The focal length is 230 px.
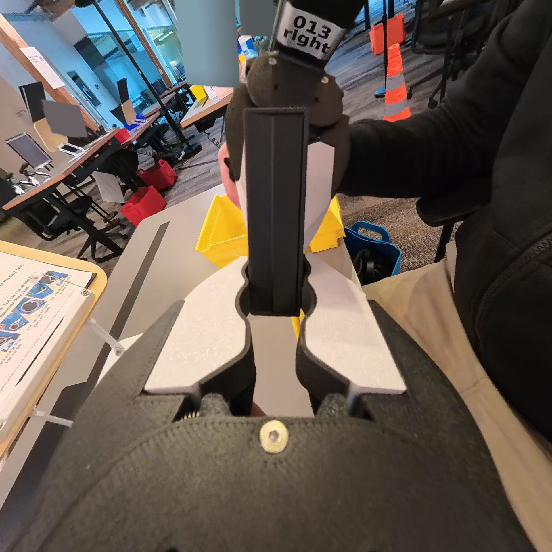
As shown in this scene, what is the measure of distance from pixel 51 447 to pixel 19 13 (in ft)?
25.48

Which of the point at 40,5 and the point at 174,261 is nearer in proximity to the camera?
the point at 174,261

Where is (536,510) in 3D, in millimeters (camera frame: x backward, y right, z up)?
(-197, 221, -199)

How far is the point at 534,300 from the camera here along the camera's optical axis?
0.641 ft

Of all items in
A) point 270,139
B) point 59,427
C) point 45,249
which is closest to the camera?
point 270,139

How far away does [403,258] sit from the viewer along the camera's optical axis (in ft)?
3.94

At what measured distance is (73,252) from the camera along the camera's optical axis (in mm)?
3296

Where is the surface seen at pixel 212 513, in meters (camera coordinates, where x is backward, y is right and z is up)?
(-0.039, -0.011, -0.040)

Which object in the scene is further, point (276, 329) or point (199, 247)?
point (199, 247)

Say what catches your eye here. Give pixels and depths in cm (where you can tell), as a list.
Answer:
- switch (276,209): 9.4 cm
- grey table (149,268): 72.0 cm
- orange cone (396,89): 120.1 cm
- yellow bin (222,236)
- blue bag (373,254): 101.9 cm

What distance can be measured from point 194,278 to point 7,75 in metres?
7.41

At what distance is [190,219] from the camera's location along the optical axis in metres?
0.82

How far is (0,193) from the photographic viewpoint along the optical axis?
2048 millimetres

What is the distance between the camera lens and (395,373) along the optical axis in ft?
0.21

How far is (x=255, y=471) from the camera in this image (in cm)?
4.4

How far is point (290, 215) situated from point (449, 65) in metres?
2.70

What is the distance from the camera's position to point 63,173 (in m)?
1.87

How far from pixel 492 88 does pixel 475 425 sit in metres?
0.38
